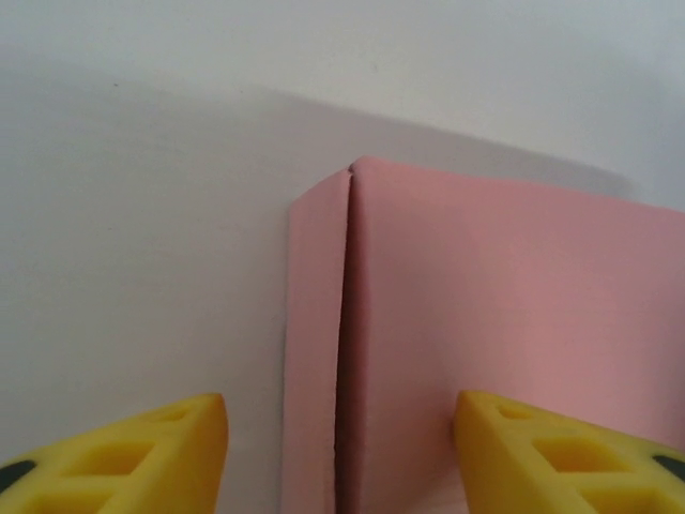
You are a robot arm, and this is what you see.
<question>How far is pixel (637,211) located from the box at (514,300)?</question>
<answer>5.7 cm</answer>
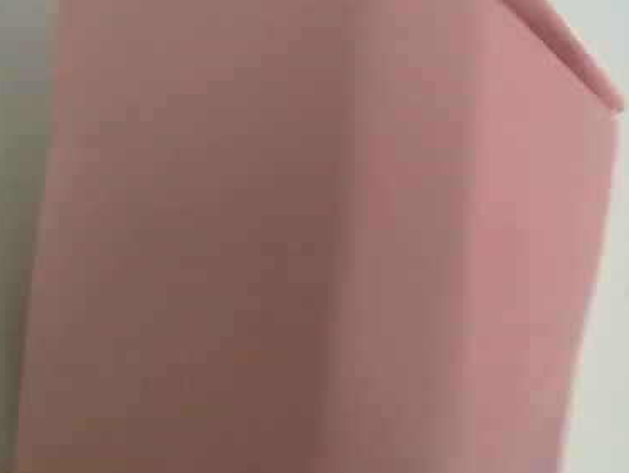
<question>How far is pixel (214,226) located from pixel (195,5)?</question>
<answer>2.4 cm</answer>
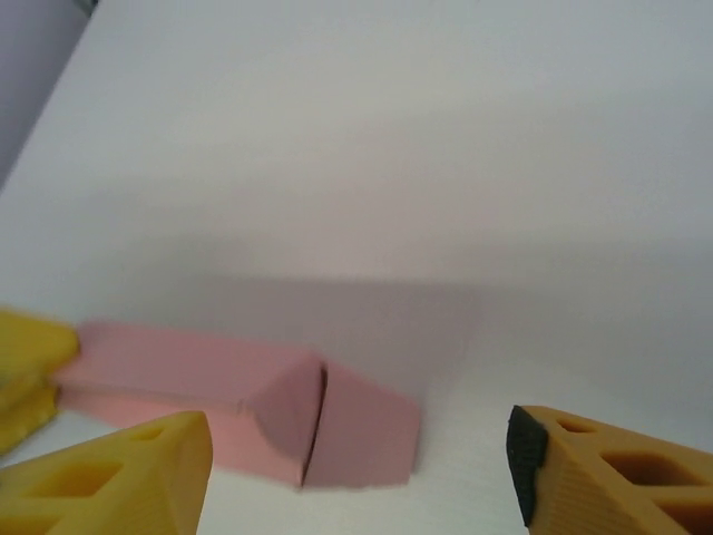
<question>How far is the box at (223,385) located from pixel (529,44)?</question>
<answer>30.1 cm</answer>
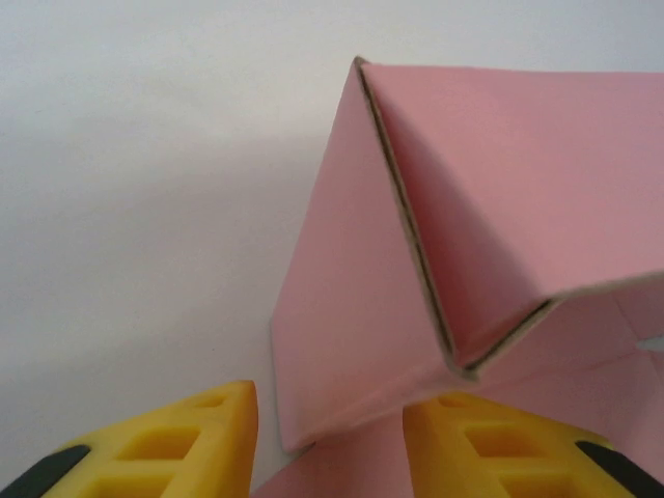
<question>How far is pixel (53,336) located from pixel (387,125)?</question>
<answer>11.5 cm</answer>
